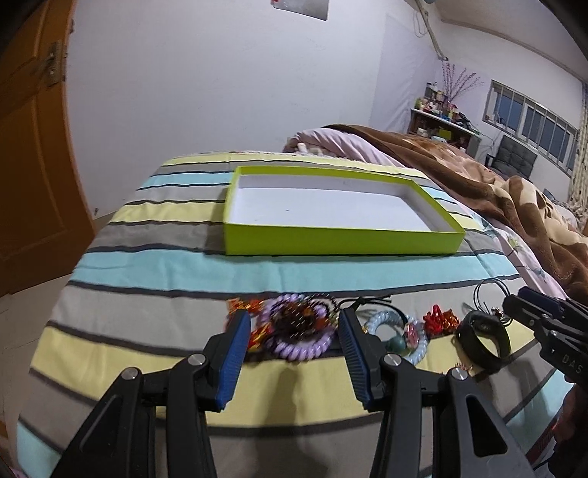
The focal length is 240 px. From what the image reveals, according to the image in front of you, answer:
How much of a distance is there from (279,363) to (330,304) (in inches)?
2.48

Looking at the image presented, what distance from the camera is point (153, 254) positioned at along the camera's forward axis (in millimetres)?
198

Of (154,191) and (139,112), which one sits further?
(139,112)

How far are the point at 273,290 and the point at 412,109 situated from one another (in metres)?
2.576

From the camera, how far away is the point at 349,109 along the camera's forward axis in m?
1.578

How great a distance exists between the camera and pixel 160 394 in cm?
5.8

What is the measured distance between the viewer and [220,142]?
1218mm

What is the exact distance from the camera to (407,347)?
142 mm

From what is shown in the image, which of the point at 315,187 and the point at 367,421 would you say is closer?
the point at 367,421

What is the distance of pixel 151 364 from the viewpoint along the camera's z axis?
0.389ft

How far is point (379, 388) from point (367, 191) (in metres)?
0.326

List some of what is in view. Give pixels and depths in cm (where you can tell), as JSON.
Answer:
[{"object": "shallow lime-green box", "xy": [343, 241], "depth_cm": 21.5}, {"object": "red-and-gold ornament", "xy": [243, 307]}, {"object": "orange wooden door", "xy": [25, 174]}, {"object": "purple coil band", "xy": [301, 348]}, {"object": "black wristband", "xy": [484, 342]}]

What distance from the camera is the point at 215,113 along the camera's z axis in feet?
3.611

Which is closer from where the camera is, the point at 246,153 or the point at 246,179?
the point at 246,179

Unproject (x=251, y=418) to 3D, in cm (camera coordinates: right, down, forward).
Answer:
(-2.4, 10.1, 10.4)

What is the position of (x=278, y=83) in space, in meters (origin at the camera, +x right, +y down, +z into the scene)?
(-0.088, -0.932, 1.183)

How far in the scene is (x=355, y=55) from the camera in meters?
1.295

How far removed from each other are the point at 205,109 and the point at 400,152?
3.225 ft
